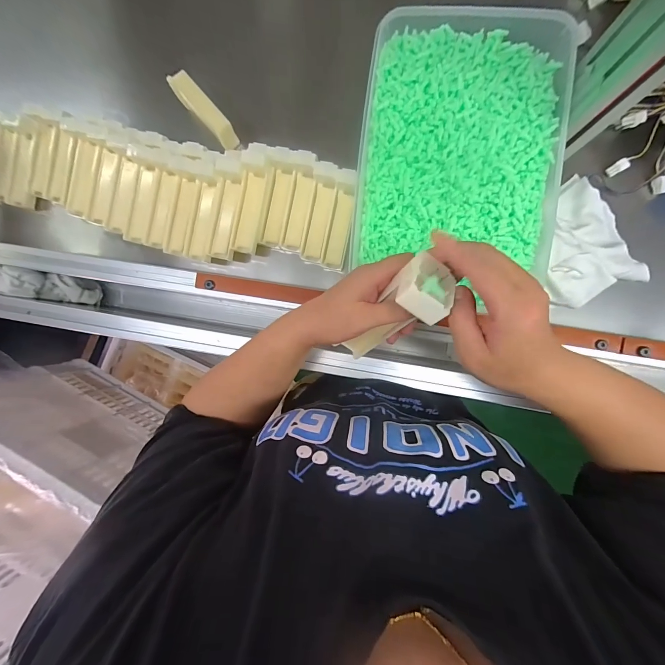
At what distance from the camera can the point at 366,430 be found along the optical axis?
271 mm

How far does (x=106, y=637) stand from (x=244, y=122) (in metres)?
2.163

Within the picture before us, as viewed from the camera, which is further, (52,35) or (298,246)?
(52,35)

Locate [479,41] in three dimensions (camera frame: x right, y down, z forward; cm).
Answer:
(18.9, -37.4, 40.4)

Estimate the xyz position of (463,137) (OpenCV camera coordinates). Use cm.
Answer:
(17.1, -25.6, 41.3)

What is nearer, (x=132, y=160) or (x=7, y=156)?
(x=132, y=160)

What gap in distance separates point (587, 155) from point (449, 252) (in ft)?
1.722

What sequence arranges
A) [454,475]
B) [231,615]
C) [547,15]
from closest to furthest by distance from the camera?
1. [231,615]
2. [454,475]
3. [547,15]

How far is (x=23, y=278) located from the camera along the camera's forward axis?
1.465 ft

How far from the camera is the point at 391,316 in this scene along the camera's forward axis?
0.251 metres

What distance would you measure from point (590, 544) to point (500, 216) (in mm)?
363

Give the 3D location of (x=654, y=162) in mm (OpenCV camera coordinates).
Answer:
(472, -248, 461)

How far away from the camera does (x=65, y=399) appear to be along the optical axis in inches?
22.05

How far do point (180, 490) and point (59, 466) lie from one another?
359 millimetres

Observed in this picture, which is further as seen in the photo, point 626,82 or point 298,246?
point 298,246

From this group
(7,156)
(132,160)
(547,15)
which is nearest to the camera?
(547,15)

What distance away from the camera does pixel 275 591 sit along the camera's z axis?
16.2 centimetres

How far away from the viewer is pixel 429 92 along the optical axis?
40.7 cm

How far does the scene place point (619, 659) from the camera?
15.0 centimetres

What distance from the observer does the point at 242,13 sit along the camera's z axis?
151.1 cm

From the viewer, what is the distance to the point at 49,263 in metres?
0.453

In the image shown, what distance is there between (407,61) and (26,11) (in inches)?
41.99

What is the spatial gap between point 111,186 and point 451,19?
1.777ft
